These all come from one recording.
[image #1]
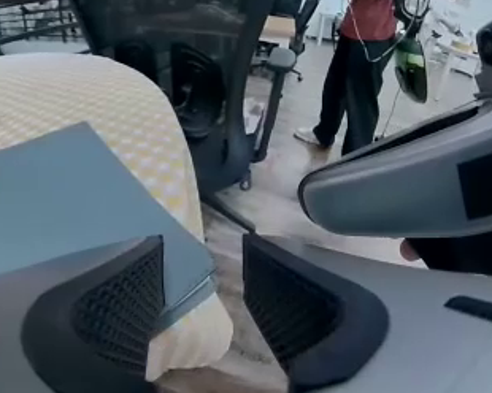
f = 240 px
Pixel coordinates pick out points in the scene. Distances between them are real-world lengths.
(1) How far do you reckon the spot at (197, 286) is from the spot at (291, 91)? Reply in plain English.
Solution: It comes to 256.7 cm.
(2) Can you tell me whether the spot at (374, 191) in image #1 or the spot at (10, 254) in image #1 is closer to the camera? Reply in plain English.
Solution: The spot at (374, 191) in image #1 is nearer.
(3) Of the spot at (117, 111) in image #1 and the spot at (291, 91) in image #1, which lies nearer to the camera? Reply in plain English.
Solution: That would be the spot at (117, 111) in image #1.
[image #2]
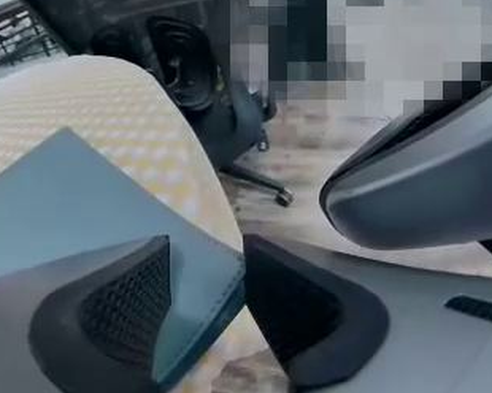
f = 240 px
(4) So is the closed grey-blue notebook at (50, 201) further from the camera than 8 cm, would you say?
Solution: yes
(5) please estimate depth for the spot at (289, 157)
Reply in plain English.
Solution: About 120.8 cm from the camera.
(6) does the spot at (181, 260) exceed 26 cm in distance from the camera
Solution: no
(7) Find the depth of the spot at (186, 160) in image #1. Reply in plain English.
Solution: 23.3 cm, roughly.
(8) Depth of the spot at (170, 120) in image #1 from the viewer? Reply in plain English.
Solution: 26.7 cm or so.
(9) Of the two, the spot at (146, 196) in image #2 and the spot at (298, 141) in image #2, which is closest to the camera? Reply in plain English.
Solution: Should be the spot at (146, 196) in image #2.
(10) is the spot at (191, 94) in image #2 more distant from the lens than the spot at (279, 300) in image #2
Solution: yes
